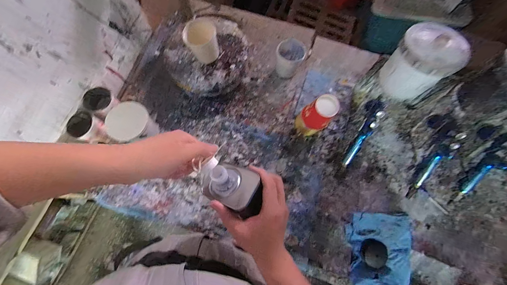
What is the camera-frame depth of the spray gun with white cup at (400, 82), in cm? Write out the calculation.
Edges: (342, 162), (471, 52)
Actual span across the line of sight ≈ 36.5 cm
Span in pixels = √((471 - 342)² + (162 - 52)²) = 170 px
Focal length ≈ 220 px
Depth = focal length × actual span / span in pixels = 220 × 36.5 / 170 = 47.2 cm
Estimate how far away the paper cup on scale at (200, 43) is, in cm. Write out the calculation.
Edges: (203, 17), (204, 64)
Actual span across the line of sight ≈ 12.1 cm
Span in pixels = √((204 - 203)² + (64 - 17)²) = 47 px
Depth = focal length × actual span / span in pixels = 220 × 12.1 / 47 = 56.6 cm
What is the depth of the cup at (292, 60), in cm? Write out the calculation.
Edges: (289, 38), (289, 78)
Actual span across the line of sight ≈ 11.5 cm
Span in pixels = 78 - 38 = 40 px
Depth = focal length × actual span / span in pixels = 220 × 11.5 / 40 = 63.2 cm
